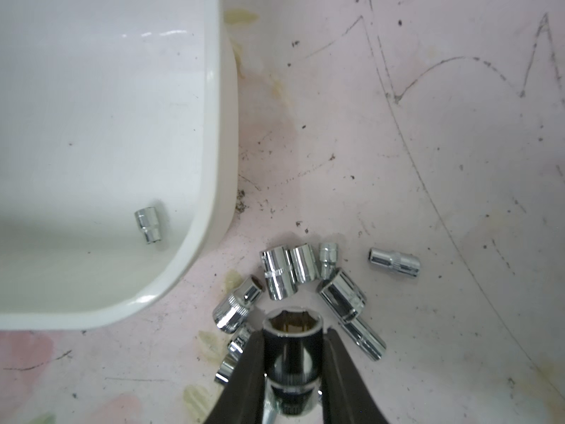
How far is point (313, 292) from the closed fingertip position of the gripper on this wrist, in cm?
4.9

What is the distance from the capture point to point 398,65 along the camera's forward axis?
14.3 cm

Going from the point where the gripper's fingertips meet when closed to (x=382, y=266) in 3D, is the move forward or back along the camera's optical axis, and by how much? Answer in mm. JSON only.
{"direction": "forward", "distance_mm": 36}

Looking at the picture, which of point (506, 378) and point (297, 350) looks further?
point (506, 378)

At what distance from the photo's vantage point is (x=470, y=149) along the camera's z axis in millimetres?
136

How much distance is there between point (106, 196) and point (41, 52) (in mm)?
102

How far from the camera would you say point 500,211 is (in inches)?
5.24

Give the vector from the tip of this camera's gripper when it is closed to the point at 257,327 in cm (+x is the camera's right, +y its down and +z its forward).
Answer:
(-1.9, 1.6, 4.9)

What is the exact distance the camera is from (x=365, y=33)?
0.146 m

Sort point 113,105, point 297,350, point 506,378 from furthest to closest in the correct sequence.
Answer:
1. point 113,105
2. point 506,378
3. point 297,350

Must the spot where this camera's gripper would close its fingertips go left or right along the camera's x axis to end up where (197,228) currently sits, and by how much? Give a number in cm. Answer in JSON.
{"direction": "left", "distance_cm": 3.3}

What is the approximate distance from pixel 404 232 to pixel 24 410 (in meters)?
0.257

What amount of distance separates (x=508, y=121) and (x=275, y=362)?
0.578 feet

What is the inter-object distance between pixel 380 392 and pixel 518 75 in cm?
19.2

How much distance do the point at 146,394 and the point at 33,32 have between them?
0.748ft

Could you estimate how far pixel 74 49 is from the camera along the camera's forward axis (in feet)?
0.523

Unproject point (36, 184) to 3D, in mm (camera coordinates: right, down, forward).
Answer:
(-159, -17, 159)

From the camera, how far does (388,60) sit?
14.4 centimetres

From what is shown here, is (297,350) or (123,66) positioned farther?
(123,66)

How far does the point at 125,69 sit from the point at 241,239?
12.7 cm

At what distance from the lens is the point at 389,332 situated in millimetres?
137

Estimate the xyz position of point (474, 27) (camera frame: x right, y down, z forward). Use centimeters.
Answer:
(11.8, -10.6, 13.9)

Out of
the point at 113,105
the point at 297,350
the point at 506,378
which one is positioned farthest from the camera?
the point at 113,105

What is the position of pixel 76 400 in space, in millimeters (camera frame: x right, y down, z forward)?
(-127, 109, 153)

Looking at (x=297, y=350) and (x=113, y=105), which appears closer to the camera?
(x=297, y=350)

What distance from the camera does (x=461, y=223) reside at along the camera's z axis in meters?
0.135

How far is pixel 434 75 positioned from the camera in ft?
0.461
